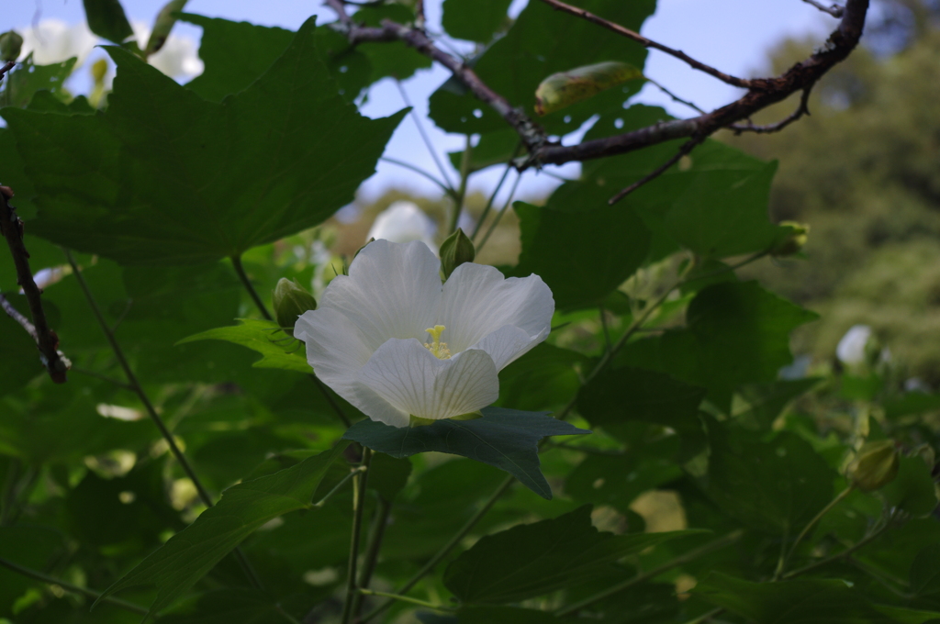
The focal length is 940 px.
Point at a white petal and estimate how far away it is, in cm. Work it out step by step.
Pixel: (430, 380)
Opposite edges: (359, 372), (498, 389)
Span in the image = sqrt((498 - 359)^2 + (389 - 372)^2) = 140 px
Actual span: about 4.9 cm
Distance = focal length * actual span / span in the image = 940 * 4.9 / 140 = 32.9 cm
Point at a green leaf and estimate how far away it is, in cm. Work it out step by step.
Pixel: (542, 557)
Opposite edges: (443, 580), (687, 531)
Span in the image = sqrt((687 - 443)^2 + (580 - 531)^2) = 249 px
Actual span: about 11.5 cm
Distance = focal length * actual span / span in the image = 940 * 11.5 / 249 = 43.4 cm
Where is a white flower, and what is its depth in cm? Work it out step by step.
Pixel: (420, 333)
Opposite edges: (295, 335), (550, 319)
Span in the image = sqrt((550 - 295)^2 + (335 - 319)^2) = 256 px
Actual span: about 9.6 cm
Distance = focal length * actual span / span in the image = 940 * 9.6 / 256 = 35.2 cm
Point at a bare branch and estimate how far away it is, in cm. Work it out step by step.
Pixel: (658, 170)
Opposite edges: (609, 204), (704, 138)
Span in the image = sqrt((704 - 609)^2 + (204 - 138)^2) = 116 px
Actual span: about 5.5 cm
Distance = focal length * actual span / span in the image = 940 * 5.5 / 116 = 44.6 cm
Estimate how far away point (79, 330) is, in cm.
56.6
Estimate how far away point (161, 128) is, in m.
0.42
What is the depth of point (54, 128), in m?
0.41
